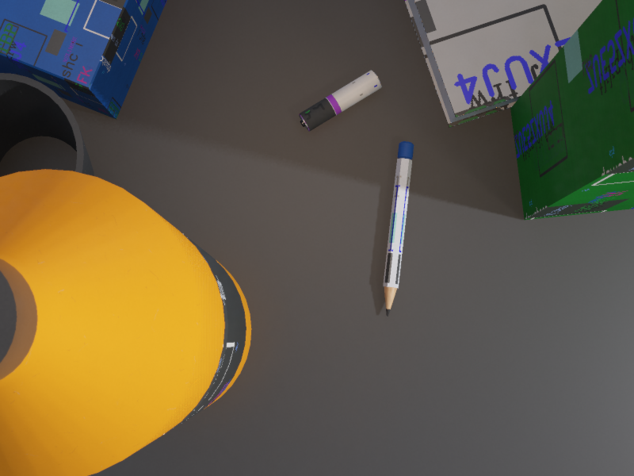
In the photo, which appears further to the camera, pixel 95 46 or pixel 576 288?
pixel 576 288

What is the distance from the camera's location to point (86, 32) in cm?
46.9

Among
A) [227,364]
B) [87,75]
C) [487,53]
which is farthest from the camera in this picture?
[487,53]

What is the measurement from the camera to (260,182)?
0.53 metres

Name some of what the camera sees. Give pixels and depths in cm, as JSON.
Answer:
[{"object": "pencil", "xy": [397, 222], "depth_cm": 51.8}]

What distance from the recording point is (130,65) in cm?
51.6

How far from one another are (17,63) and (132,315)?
0.830ft

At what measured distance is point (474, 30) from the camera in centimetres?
50.9

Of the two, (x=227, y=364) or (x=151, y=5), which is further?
(x=151, y=5)

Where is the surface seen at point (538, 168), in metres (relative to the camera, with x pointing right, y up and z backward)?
(0.104, 0.033, -0.482)

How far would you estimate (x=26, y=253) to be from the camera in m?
0.24

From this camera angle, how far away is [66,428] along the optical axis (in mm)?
259

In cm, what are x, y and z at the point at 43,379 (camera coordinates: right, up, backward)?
(-6.4, -3.3, -23.9)

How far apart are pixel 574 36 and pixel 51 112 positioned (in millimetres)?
240

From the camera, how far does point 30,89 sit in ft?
1.51

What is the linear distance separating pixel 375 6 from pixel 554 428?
0.23 m

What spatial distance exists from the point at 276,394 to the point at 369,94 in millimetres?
160

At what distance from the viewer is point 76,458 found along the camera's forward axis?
0.899 feet
